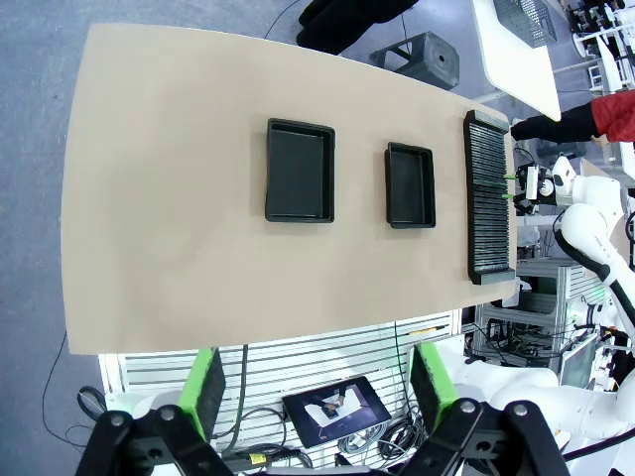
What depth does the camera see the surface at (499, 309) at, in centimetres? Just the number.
195.6
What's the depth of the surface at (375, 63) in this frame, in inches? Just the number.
72.8
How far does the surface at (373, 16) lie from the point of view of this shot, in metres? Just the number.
1.217
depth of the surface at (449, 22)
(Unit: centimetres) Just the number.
217.1
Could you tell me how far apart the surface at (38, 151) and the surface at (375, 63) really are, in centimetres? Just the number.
176.2
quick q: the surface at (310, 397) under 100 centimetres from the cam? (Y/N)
Y.
